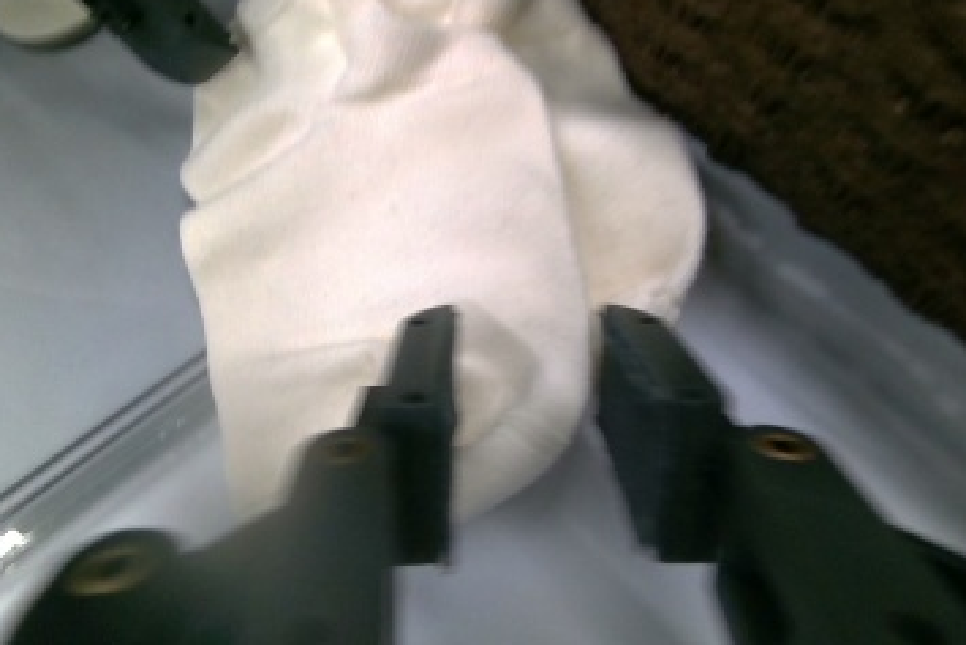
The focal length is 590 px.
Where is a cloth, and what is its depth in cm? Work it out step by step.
Position in the image: (434, 161)
Endpoints: (186, 254), (697, 254)
Size in the image = 697 − 186 = 511 px
Real size ≈ 9.7 cm
Distance from the camera = focal length × real size / size in the image = 590 × 9.7 / 511 = 11.2 cm
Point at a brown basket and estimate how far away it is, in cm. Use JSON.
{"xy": [874, 96], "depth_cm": 11.0}
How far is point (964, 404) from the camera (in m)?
0.121
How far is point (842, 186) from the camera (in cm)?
12.3
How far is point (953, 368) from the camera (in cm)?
12.3
